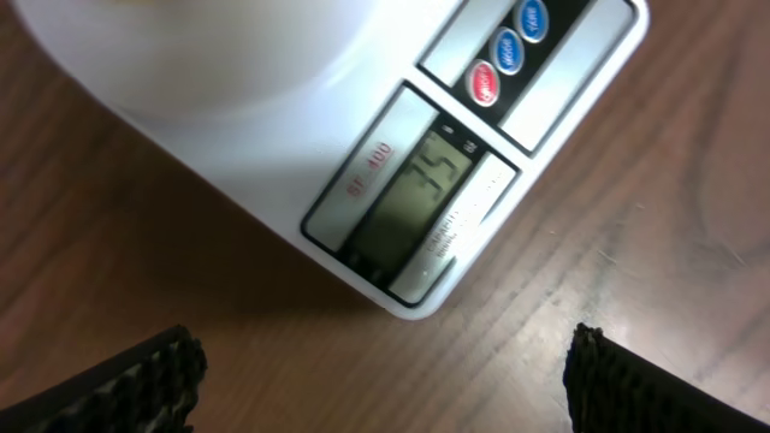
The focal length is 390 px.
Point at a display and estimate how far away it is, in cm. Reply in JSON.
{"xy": [386, 238], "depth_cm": 14.6}
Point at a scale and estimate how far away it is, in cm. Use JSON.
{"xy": [375, 116], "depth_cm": 14.1}
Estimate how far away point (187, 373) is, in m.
0.10
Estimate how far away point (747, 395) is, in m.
0.16
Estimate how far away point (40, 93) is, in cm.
16.9
